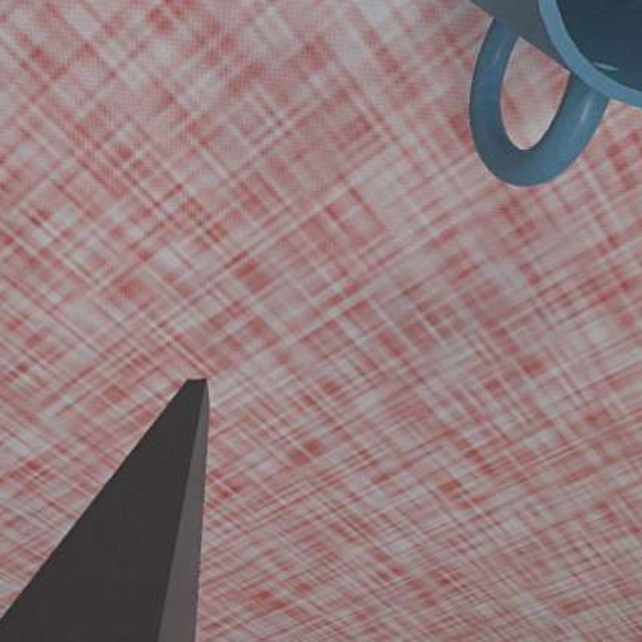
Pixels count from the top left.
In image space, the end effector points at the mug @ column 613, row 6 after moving up.
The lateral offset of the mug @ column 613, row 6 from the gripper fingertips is 0.070 metres to the right.
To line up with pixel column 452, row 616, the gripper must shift right.
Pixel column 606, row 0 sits 0.142 metres from the gripper's fingertips.
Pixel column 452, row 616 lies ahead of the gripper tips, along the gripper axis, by 0.159 metres.
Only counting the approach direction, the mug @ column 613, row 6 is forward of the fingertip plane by 0.104 metres.
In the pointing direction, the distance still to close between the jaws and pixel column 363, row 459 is 0.155 metres.
